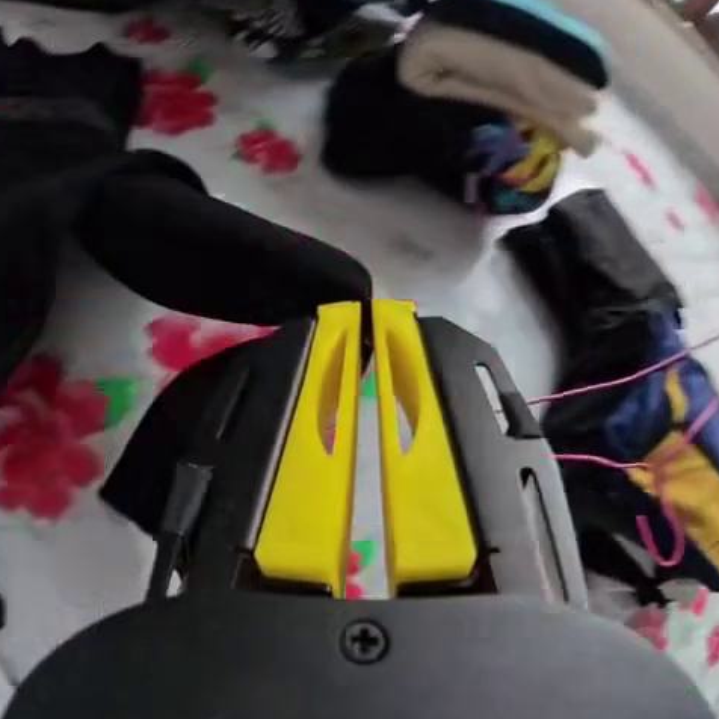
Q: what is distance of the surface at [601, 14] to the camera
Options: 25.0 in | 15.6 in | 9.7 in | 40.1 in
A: 40.1 in
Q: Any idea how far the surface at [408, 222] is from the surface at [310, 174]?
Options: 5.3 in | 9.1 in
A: 5.3 in
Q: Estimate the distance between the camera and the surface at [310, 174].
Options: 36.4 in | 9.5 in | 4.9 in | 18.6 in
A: 18.6 in
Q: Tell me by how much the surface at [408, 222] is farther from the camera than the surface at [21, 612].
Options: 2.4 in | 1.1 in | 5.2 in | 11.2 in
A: 11.2 in
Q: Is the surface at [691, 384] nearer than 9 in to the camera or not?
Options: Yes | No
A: No
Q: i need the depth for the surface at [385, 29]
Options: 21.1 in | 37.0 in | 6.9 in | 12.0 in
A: 21.1 in
